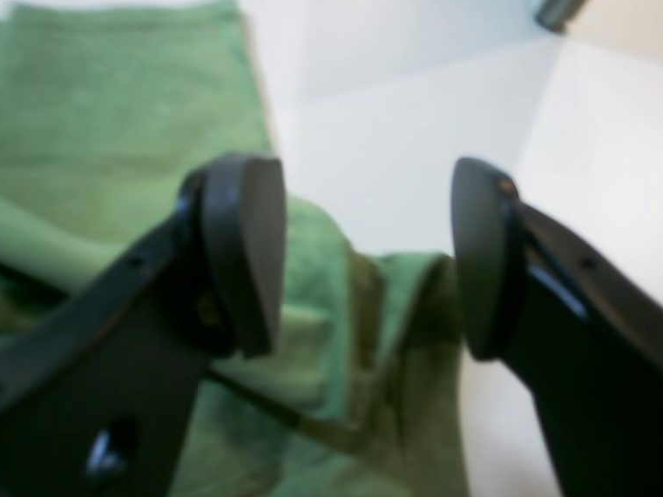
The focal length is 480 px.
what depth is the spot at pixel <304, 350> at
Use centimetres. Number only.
18.0
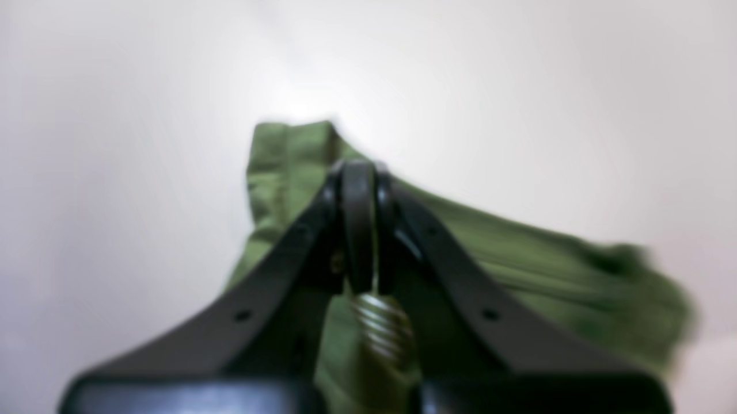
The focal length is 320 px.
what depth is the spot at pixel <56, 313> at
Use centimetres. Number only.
17.8
